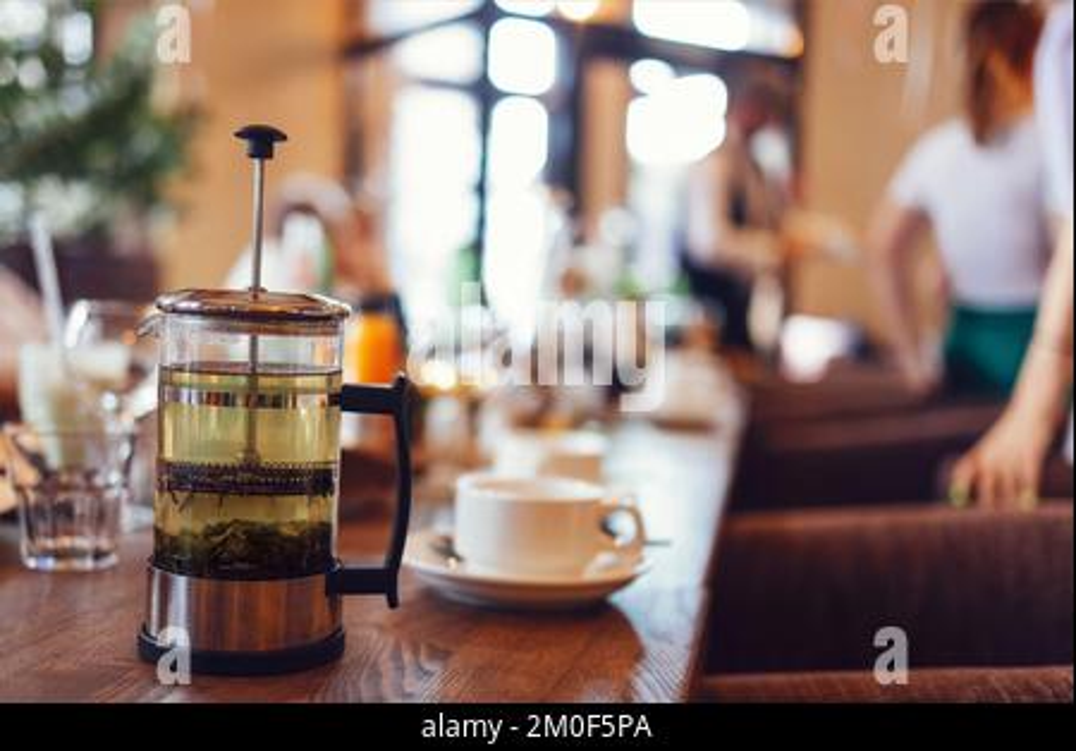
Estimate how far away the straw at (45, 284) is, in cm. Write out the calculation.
Endpoints: (36, 211), (60, 357)
Physical span ≈ 15.9 cm
Span in pixels = √((60 - 36)² + (357 - 211)²) = 148 px
Focal length ≈ 1320 px
Distance from the camera = focal length × physical span / span in pixels = 1320 × 15.9 / 148 = 141.8 cm
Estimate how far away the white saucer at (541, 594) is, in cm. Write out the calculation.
Endpoints: (406, 547), (640, 577)
Physical span ≈ 18.5 cm
Span in pixels = √((640 - 406)² + (577 - 547)²) = 236 px
Distance from the camera = focal length × physical span / span in pixels = 1320 × 18.5 / 236 = 103.5 cm
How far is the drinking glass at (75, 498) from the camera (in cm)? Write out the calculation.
Endpoints: (69, 430), (69, 571)
Physical span ≈ 12.2 cm
Span in pixels = 571 - 430 = 141 px
Distance from the camera = focal length × physical span / span in pixels = 1320 × 12.2 / 141 = 114.2 cm
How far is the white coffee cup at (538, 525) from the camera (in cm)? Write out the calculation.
Endpoints: (452, 521), (646, 537)
Physical span ≈ 15.7 cm
Span in pixels = √((646 - 452)² + (537 - 521)²) = 195 px
Distance from the camera = focal length × physical span / span in pixels = 1320 × 15.7 / 195 = 106.3 cm
